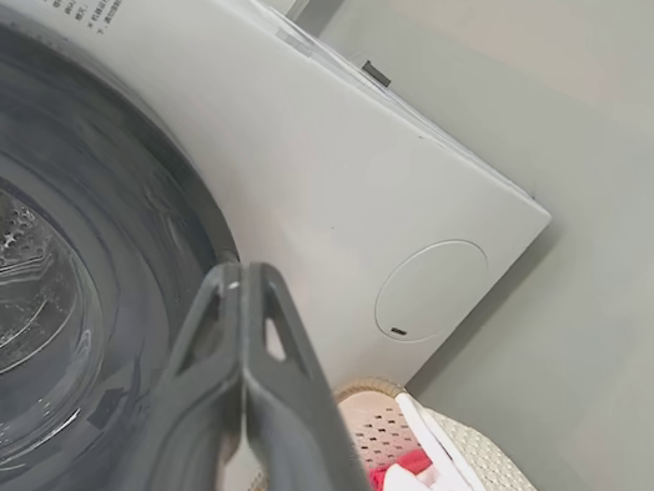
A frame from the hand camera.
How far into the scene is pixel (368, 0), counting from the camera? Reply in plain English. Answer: From the look of it, pixel (368, 0) is 106.6cm from the camera.
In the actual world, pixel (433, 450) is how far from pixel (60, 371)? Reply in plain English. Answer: Measured in 3D, the distance from pixel (433, 450) to pixel (60, 371) is 29.1cm.
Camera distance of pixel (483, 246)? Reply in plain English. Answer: Measured from the camera, pixel (483, 246) is 55.2cm away.
